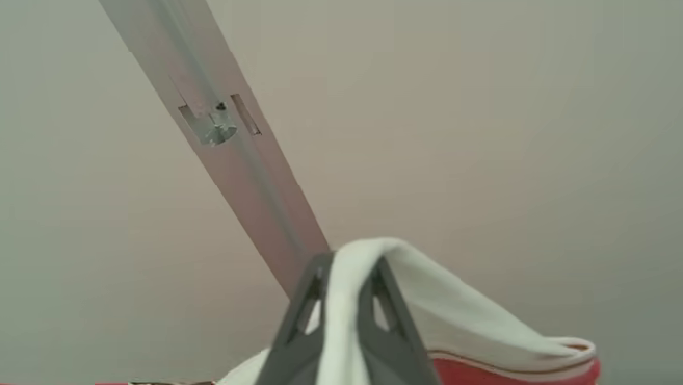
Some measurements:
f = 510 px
> How far away does the spot at pixel x=444, y=165 sit from the point where this was shot? Roughly is fine. Answer in a sentence.
In camera coordinates, the spot at pixel x=444, y=165 has a depth of 15 in.
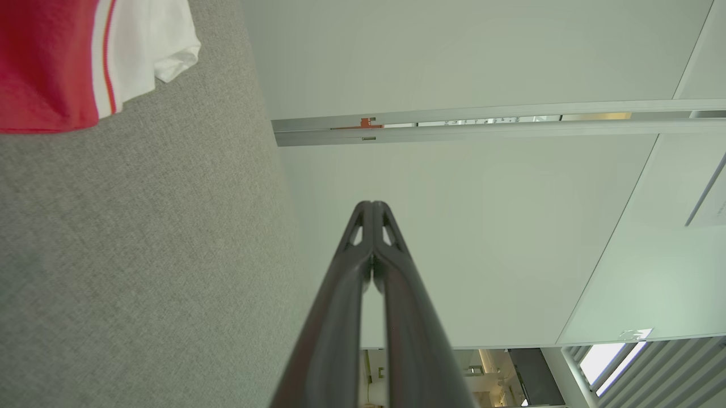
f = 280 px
> How far away does the spot at pixel x=495, y=38 sit from the point where this was shot? Roughly is fine. Answer in a sentence.
In camera coordinates, the spot at pixel x=495, y=38 has a depth of 23 in.
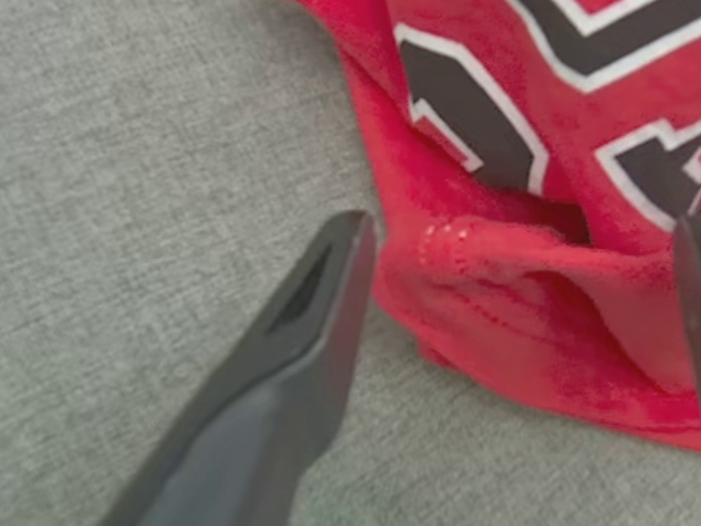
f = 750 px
> How far away does the red hem located at x=518, y=314 sit from the point where this was shot? Roughly is fine. Answer in a sentence.
In camera coordinates, the red hem located at x=518, y=314 has a depth of 5 in.
